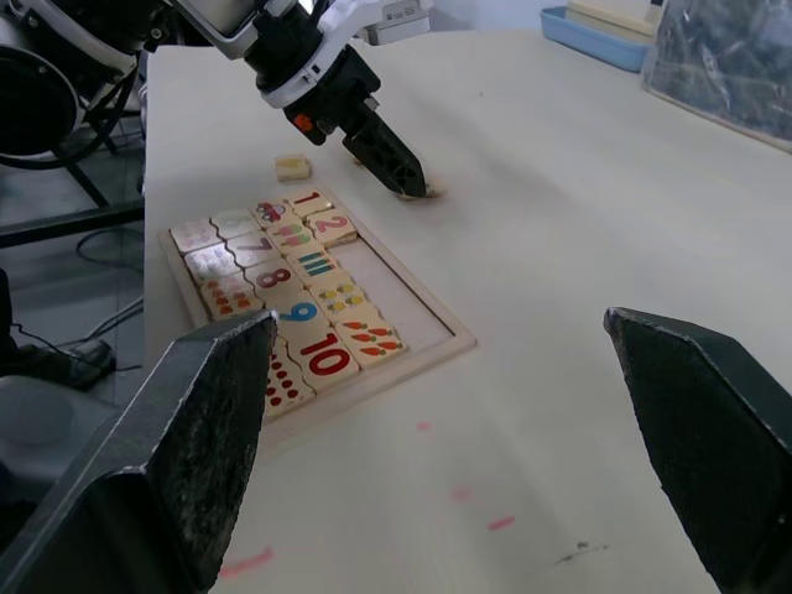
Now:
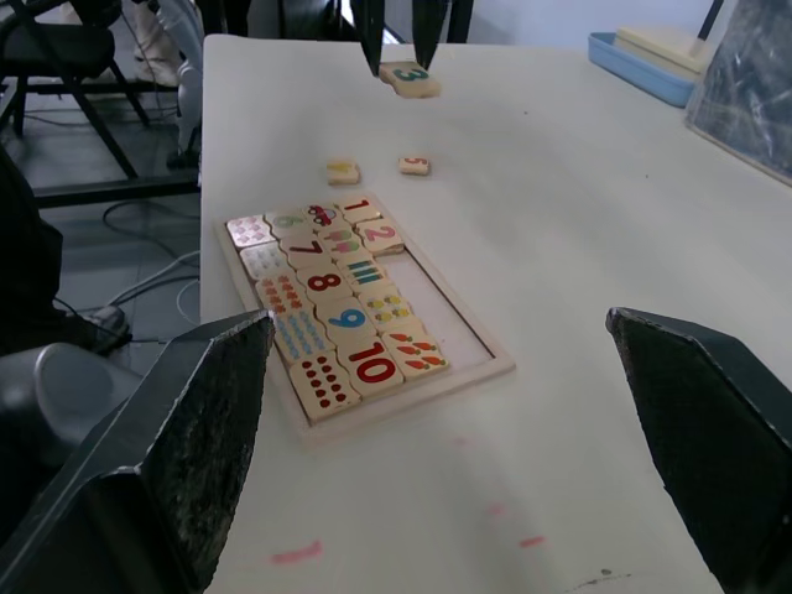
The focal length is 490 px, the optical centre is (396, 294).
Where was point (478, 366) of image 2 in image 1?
[437, 346]
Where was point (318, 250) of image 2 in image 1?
[267, 247]
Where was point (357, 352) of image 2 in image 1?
[308, 345]
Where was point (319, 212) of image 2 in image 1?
[268, 208]
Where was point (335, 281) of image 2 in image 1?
[285, 276]
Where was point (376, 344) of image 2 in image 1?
[329, 335]
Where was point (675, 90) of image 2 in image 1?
[629, 56]
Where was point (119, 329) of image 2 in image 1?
[103, 361]
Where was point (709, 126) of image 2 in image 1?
[666, 87]
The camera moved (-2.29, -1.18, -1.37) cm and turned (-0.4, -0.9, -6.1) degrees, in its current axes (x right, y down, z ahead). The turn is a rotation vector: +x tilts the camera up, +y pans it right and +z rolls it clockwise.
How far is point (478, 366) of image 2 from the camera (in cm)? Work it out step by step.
Match in image 1: (437, 346)
Lens distortion: small
Without the rotation = (437, 346) rotated by (0.4, 0.9, 6.1) degrees = (439, 347)
Disparity in x = 439 - 478 = -39 px
Pixels from centre = 439 - 396 = 43 px
Depth = (focal length · move right - pixels from centre · move ahead) / disparity = (490 · (-2.29) - 43 · (-1.37)) / (-39) = (-1122.1 - (-58.91)) / (-39) = -1063.19 / (-39) = 27.3 cm
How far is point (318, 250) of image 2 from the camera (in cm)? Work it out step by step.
Match in image 1: (267, 247)
Lens distortion: small
Without the rotation = (267, 247) rotated by (0.4, 0.9, 6.1) degrees = (281, 231)
Disparity in x = 281 - 318 = -37 px
Pixels from centre = 281 - 396 = -115 px
Depth = (focal length · move right - pixels from centre · move ahead) / disparity = (490 · (-2.29) - (-115) · (-1.37)) / (-37) = (-1122.1 - 157.55) / (-37) = -1279.65 / (-37) = 34.6 cm
